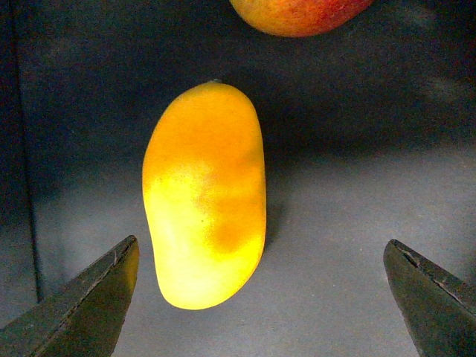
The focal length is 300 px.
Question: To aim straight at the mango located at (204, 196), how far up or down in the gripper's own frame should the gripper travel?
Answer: up 0.3 cm

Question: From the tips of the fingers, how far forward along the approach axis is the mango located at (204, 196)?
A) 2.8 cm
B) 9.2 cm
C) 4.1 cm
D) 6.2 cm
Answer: A

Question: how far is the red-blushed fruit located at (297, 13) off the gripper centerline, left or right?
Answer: right 1.8 cm

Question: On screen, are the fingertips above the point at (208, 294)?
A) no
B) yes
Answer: B

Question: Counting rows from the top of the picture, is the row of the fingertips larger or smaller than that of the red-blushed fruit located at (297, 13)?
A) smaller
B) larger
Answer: B

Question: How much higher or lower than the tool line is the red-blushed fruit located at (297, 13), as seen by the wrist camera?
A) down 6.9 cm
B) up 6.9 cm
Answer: B

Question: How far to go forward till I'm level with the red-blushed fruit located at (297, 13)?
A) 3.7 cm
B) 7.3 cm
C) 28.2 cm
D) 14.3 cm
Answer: B

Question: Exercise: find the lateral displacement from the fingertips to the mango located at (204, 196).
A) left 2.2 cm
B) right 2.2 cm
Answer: A

